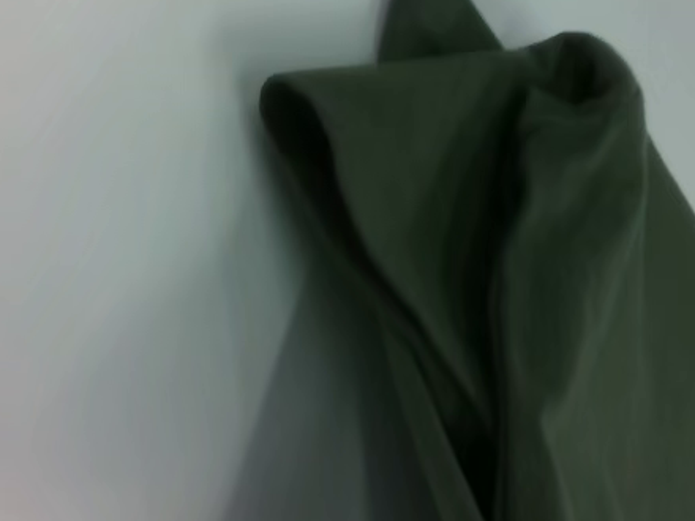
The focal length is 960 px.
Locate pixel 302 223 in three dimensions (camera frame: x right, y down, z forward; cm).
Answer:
(-1.1, -0.9, 22.6)

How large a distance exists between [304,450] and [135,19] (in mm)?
101

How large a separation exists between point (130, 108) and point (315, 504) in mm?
97

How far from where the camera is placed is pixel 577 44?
0.321m

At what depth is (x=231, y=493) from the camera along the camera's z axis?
201mm

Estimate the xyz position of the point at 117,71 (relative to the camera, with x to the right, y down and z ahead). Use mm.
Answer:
(-46, -38, 191)

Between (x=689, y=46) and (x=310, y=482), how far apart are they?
0.902 feet

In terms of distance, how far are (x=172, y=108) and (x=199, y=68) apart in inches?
0.50

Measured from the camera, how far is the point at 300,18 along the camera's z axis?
23.3cm

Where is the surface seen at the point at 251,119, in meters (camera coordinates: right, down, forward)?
(-0.022, -0.032, 0.217)

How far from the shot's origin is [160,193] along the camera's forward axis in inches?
7.69

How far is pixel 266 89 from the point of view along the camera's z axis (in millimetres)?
220

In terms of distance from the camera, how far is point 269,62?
0.731 feet

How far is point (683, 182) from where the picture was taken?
15.06 inches

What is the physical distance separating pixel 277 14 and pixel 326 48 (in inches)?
0.68

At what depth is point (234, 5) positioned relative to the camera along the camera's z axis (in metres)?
0.216

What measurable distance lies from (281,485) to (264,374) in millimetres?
24

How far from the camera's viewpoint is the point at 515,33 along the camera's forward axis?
30.4 centimetres
